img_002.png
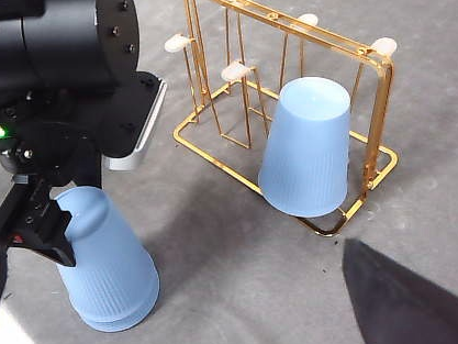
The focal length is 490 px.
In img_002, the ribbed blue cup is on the left.
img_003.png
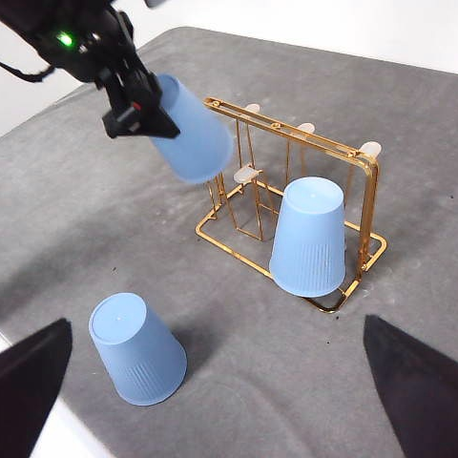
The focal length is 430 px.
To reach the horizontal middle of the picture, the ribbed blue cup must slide right.
